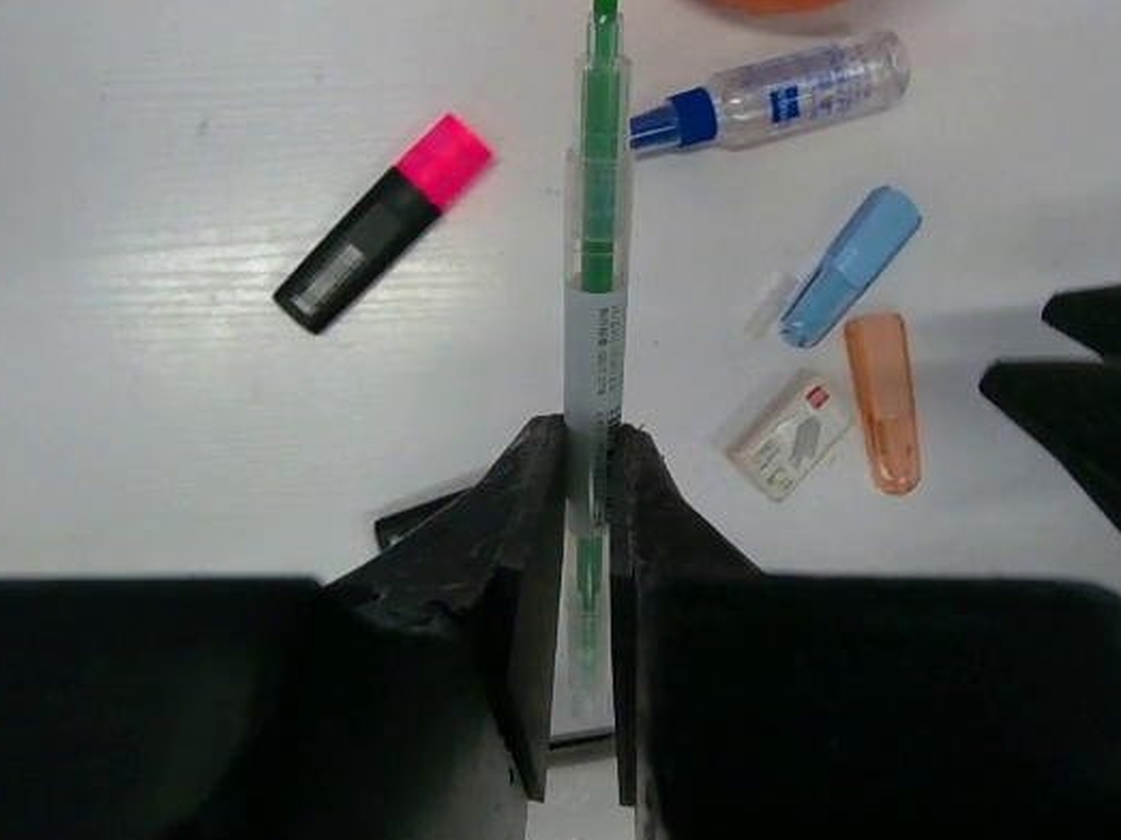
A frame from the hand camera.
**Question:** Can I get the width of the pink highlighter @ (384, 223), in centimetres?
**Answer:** approx. 2.7 cm

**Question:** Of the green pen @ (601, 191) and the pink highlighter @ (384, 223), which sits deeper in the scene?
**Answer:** the pink highlighter

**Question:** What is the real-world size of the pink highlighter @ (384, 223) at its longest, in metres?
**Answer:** approx. 0.104 m

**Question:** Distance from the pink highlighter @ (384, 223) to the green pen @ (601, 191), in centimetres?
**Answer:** approx. 23.5 cm

